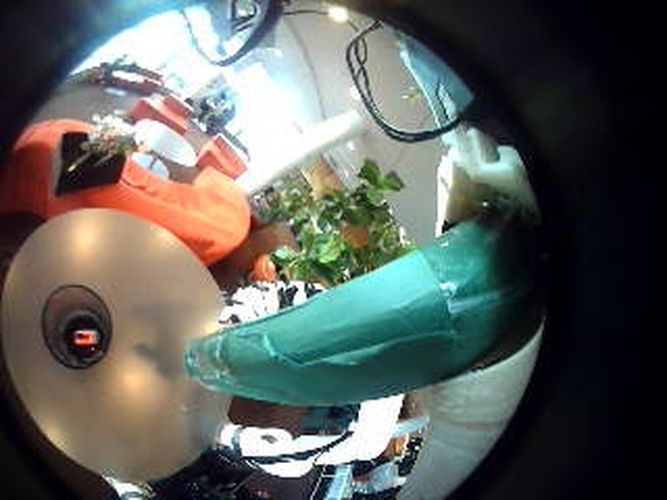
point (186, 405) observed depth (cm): 36.5
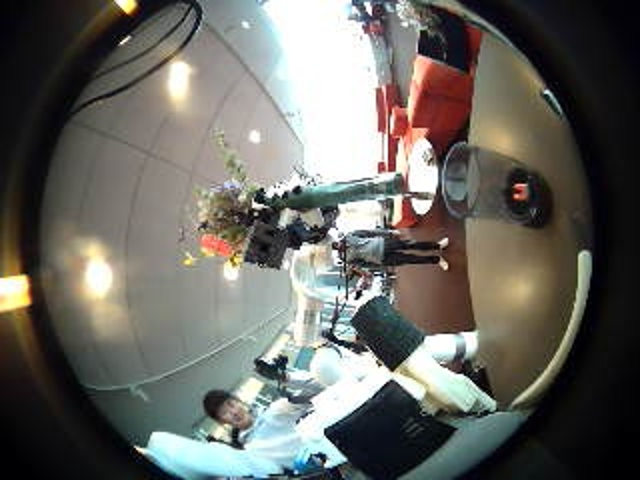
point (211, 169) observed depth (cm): 152.5
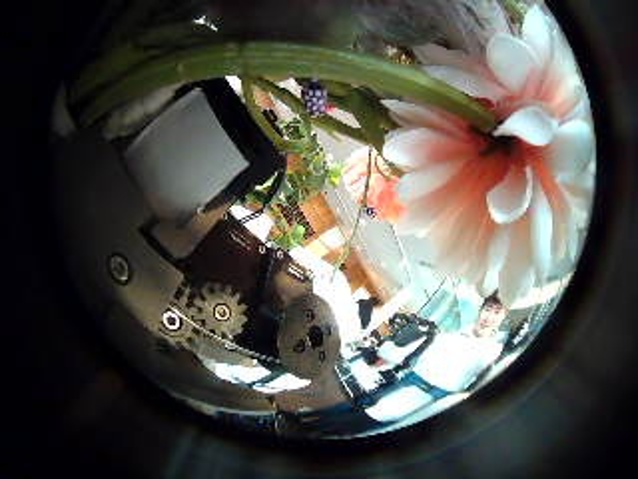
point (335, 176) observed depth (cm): 212.7
